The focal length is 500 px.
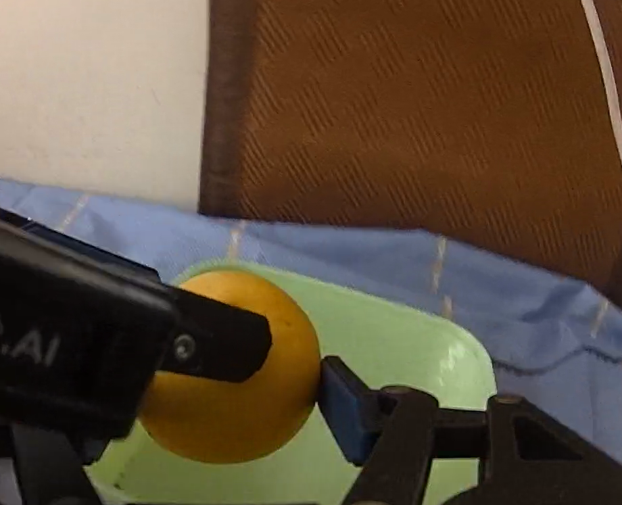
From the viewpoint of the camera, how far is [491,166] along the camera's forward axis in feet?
1.114

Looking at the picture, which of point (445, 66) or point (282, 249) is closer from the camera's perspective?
point (445, 66)

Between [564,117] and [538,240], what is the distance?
9.6 centimetres

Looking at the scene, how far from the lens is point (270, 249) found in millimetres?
360

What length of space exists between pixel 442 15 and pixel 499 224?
155mm

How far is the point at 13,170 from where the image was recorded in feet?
1.393

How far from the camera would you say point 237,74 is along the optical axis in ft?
1.092

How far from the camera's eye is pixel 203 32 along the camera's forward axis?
338 millimetres

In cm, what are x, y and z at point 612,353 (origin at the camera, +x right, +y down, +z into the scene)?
(22.6, 7.3, 31.9)

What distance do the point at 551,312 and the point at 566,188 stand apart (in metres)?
0.096

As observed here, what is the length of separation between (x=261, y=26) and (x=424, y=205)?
17.0 cm

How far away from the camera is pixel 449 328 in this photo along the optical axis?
26.8 cm

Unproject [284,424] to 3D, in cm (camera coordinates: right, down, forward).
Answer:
(-0.5, 4.1, 11.6)

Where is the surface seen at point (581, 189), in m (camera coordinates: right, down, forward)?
(0.204, -0.045, 0.337)

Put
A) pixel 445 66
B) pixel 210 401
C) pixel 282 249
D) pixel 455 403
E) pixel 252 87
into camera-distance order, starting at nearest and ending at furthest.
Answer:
pixel 210 401, pixel 455 403, pixel 445 66, pixel 252 87, pixel 282 249

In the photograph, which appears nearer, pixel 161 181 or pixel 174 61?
pixel 174 61

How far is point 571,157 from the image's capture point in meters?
0.326

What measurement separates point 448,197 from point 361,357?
0.475 ft

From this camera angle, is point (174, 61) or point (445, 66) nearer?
point (445, 66)

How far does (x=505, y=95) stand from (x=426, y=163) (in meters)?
0.075

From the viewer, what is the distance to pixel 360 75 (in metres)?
0.322

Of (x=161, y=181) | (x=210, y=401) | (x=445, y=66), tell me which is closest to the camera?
(x=210, y=401)

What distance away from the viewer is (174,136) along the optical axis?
383 millimetres
